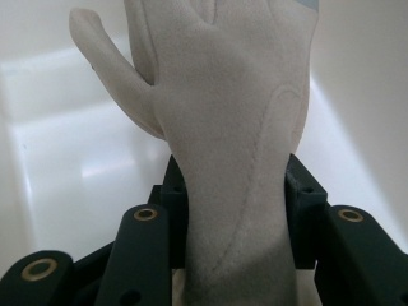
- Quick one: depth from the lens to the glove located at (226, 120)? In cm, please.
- 8.7 centimeters.
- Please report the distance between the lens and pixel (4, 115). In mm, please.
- 181 millimeters.
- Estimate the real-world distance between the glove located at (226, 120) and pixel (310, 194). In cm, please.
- 3.3 centimeters.
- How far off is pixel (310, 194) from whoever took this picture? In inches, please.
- 3.0 inches.
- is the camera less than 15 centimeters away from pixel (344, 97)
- No.
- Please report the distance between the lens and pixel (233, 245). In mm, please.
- 74 millimeters.
